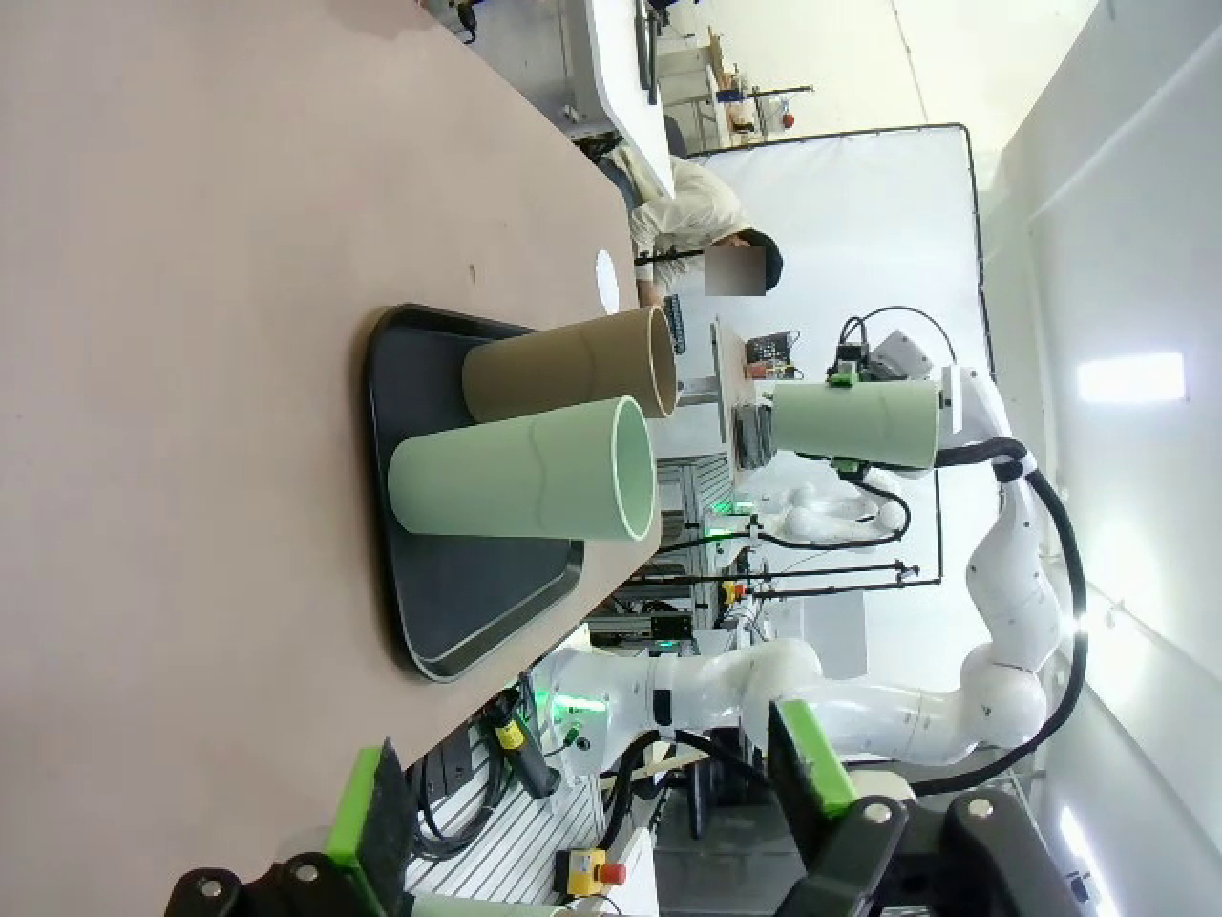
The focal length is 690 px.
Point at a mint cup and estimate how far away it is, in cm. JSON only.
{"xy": [566, 472], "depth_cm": 38.5}
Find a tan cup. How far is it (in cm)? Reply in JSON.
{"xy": [617, 354], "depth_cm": 48.4}
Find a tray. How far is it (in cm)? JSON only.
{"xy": [461, 593], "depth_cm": 50.9}
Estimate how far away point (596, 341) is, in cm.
49.3
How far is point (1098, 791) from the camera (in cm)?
249.2
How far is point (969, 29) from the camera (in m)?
3.76
